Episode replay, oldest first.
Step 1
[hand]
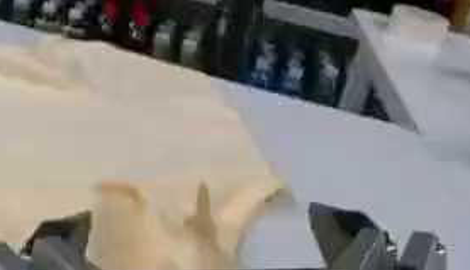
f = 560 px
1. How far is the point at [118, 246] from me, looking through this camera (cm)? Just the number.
31.8
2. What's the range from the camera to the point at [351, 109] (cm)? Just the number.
117.6
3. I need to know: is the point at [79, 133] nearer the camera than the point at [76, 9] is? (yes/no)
Yes
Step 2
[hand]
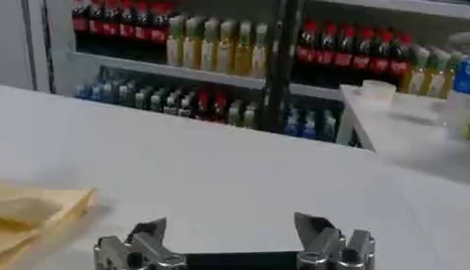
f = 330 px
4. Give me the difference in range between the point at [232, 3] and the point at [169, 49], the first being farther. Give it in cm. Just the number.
22.4
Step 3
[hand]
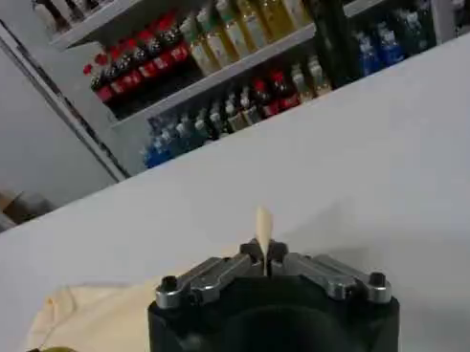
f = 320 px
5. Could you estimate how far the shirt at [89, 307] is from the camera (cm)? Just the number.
31.8
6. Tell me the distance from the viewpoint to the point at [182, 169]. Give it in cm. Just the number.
47.1
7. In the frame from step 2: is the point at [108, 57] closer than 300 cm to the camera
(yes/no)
Yes
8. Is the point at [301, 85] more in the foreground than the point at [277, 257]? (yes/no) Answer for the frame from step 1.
No
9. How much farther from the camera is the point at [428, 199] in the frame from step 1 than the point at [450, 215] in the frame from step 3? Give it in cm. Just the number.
27.5
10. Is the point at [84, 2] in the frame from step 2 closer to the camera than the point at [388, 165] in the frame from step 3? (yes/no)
No
